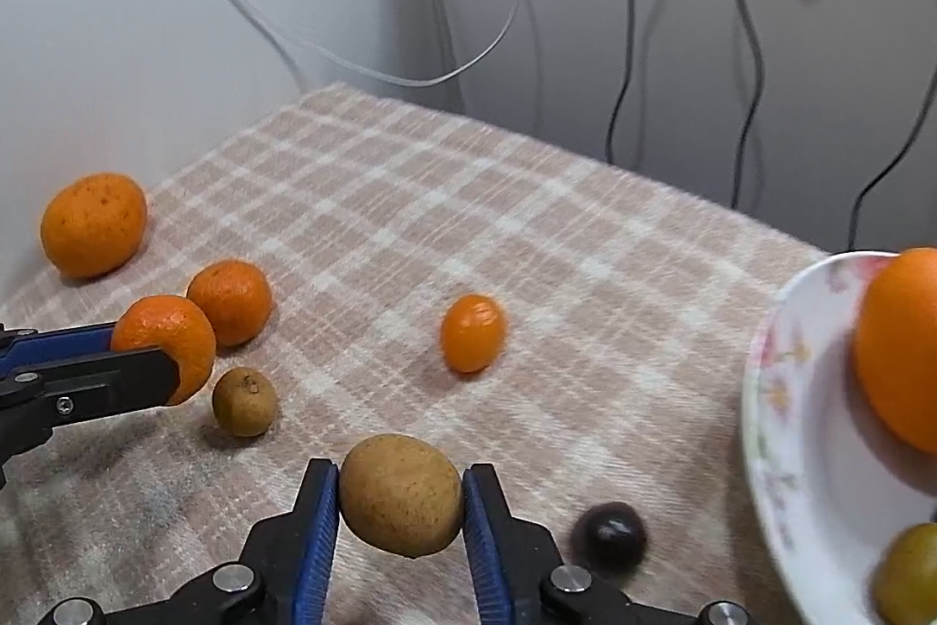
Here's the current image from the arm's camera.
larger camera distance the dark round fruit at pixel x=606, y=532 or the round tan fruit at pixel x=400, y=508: dark round fruit
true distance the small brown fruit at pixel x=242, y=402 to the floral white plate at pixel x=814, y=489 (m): 0.197
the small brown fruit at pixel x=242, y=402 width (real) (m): 0.026
